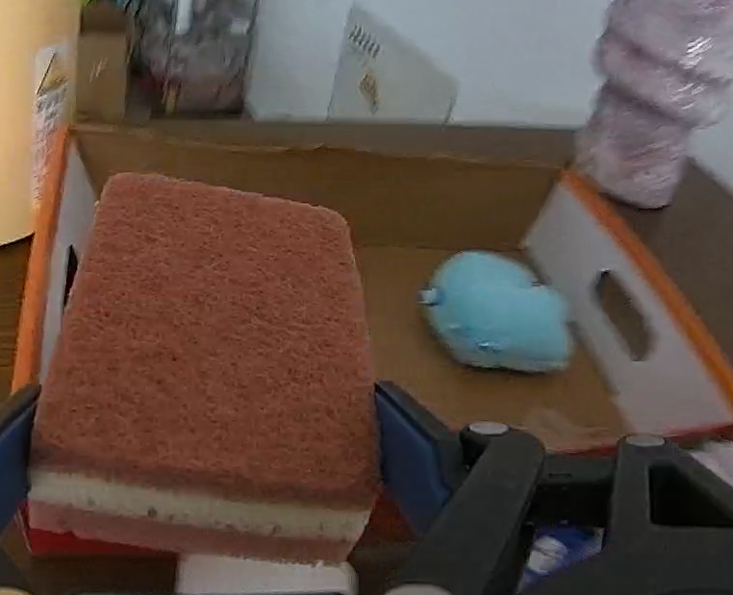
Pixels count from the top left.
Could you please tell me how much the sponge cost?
I'm afraid the photo can't tell me what the sponge cost.
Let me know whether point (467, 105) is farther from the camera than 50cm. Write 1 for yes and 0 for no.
1
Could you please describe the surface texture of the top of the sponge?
Rough and fibrous
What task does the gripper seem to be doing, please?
Moving a sponge at an open box
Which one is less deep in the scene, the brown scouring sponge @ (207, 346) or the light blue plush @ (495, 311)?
The brown scouring sponge.
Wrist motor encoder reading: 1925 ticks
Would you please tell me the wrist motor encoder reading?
1925 ticks
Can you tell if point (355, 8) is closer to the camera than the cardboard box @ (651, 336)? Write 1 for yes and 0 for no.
0
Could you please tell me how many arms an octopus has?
Eight arms
